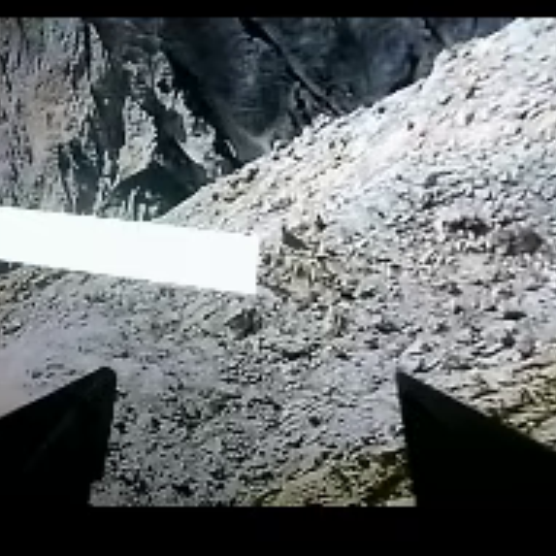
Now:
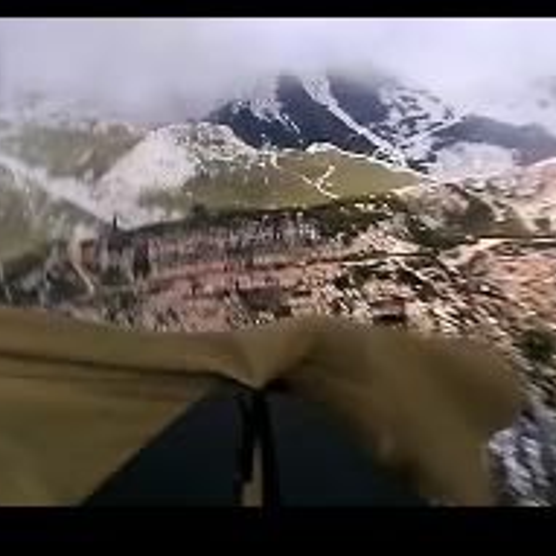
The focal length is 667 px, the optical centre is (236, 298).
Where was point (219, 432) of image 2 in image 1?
on the gripper
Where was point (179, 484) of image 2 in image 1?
on the gripper
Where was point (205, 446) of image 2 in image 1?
on the gripper
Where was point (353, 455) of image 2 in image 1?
on the gripper
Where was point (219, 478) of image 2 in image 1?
on the gripper
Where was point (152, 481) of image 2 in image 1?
on the gripper
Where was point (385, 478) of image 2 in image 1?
on the gripper
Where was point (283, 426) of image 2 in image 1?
on the gripper
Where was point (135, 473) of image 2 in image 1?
on the gripper
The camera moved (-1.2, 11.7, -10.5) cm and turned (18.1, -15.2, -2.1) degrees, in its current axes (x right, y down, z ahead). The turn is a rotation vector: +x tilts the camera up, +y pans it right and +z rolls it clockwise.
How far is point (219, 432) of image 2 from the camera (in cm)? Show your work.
In image 1: it moves with the camera, so can't triangulate
Depth by eye ≈ 12.4 cm
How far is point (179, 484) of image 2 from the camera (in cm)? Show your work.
In image 1: it moves with the camera, so can't triangulate
Depth by eye ≈ 10.2 cm
